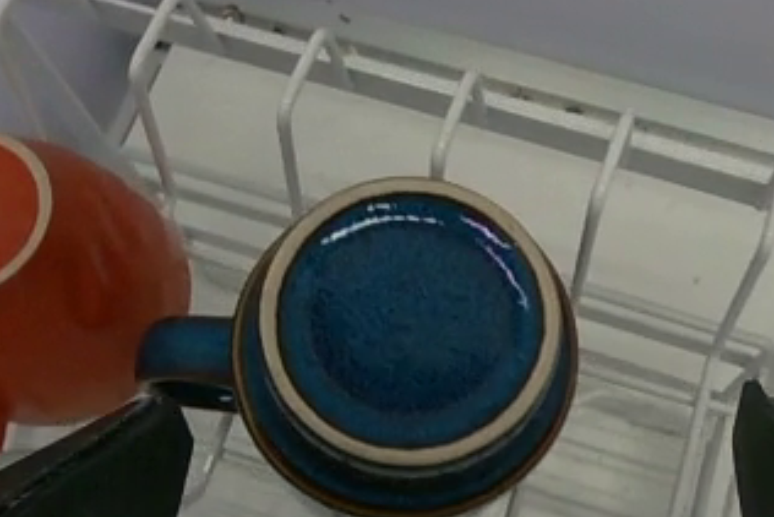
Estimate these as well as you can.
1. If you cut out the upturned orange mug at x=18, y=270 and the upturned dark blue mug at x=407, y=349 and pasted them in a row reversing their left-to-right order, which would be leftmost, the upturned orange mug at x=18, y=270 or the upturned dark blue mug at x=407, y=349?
the upturned dark blue mug
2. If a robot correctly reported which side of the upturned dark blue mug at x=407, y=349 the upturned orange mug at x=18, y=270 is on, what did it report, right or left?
left
